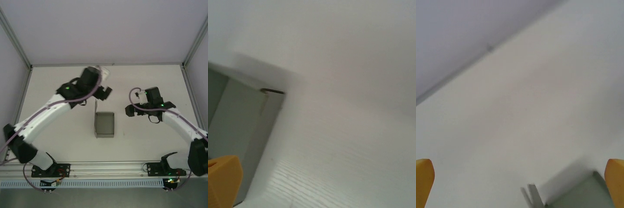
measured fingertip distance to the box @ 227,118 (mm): 216
